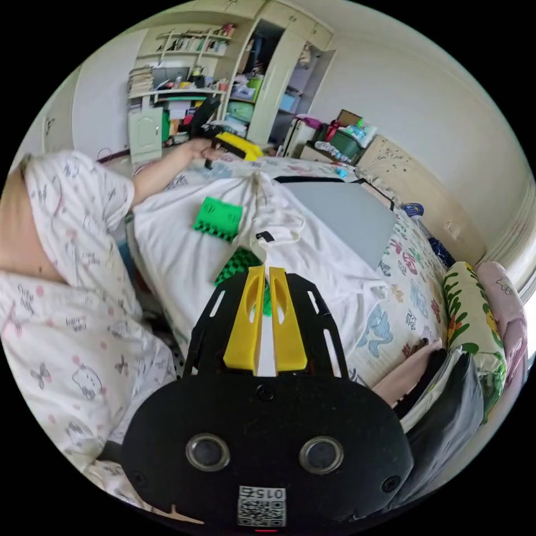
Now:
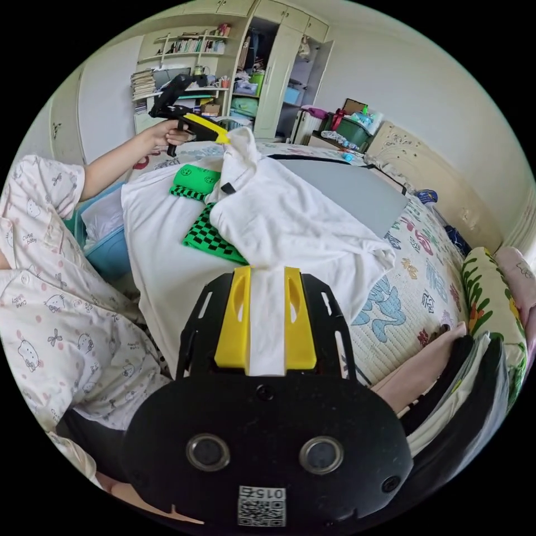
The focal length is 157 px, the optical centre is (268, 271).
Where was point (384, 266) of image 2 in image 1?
[378, 296]
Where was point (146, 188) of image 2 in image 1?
[163, 217]
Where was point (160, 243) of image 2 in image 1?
[202, 291]
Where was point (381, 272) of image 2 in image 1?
[375, 301]
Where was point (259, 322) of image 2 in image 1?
hidden
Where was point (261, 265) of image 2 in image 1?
hidden
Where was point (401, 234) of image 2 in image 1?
[391, 259]
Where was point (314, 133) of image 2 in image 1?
[308, 143]
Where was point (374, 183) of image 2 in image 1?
[365, 201]
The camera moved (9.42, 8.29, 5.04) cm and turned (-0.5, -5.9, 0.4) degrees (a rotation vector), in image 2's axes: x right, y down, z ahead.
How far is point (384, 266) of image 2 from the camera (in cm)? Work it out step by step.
In image 1: (378, 296)
Lens distortion: too large to triangulate
Estimated depth ~ 33.3 cm
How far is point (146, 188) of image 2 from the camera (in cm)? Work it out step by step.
In image 1: (163, 217)
Lens distortion: too large to triangulate
Estimated depth ~ 31.8 cm
